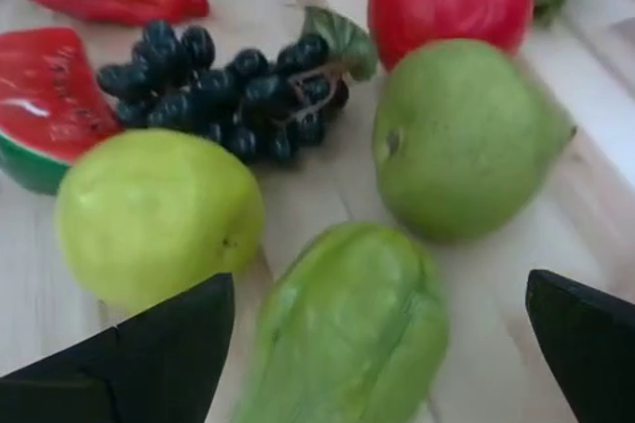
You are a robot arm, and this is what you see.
What's the remaining forward stroke to the red fruit @ (x=426, y=8)? Round it. 5 in along the approach axis.
Tell me if the green pear-like fruit @ (x=474, y=132) is further right than the fingers. (yes/no) Yes.
In gripper-forward terms, how far away is the watermelon slice @ (x=39, y=114) from the tips? Round it. Roughly 5 in ahead of the tips.
You're trying to reach the yellow-green fruit @ (x=159, y=208). Move left or right? left
How far should the end effector advance along its axis to be level with the green pear-like fruit @ (x=474, y=132)? Round it. The green pear-like fruit @ (x=474, y=132) is 2 in ahead.
If the gripper were to line up with the watermelon slice @ (x=39, y=114), would it shift left or right? Pretty sure it's left.
